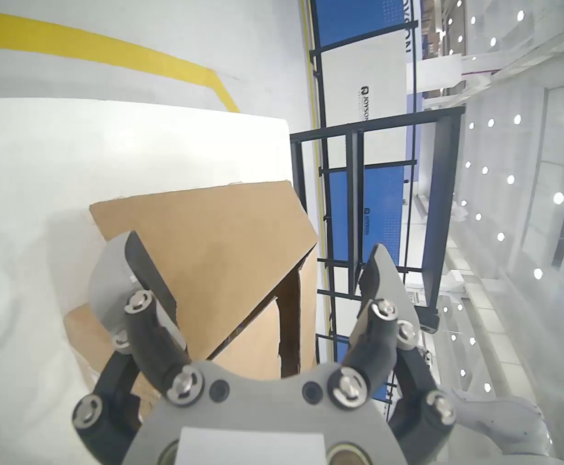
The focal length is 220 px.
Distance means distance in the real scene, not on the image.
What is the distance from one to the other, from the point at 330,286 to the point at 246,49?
3.079 meters

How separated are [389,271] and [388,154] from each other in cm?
302.1

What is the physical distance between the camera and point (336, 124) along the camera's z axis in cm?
280.4

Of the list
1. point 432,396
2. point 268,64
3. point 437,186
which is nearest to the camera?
point 432,396

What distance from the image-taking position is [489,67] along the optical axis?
3449mm

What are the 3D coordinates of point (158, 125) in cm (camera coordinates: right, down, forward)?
(-15.7, -13.6, 26.6)

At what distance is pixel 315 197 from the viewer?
9.836ft

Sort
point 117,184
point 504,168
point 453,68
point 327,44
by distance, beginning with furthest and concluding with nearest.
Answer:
point 504,168 > point 453,68 > point 327,44 > point 117,184

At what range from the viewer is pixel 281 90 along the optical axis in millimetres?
1967

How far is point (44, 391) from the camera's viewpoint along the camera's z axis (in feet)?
0.525

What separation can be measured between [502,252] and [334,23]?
5856mm

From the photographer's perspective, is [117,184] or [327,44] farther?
[327,44]

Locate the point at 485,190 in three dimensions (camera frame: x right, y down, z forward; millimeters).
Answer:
(4688, -967, 5082)

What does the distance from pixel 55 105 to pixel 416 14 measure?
10.882ft

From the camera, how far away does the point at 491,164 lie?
189.54 inches

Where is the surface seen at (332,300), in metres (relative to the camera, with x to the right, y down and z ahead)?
(0.818, 1.105, 3.578)

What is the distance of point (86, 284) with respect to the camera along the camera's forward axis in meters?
0.197

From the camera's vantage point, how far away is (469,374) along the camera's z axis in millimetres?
4162

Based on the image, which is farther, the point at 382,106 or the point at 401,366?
the point at 382,106

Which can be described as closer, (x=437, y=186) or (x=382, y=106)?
(x=437, y=186)

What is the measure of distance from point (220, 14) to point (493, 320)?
6654mm

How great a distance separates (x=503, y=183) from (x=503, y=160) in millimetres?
470

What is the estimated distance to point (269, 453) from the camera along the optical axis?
4.5 cm
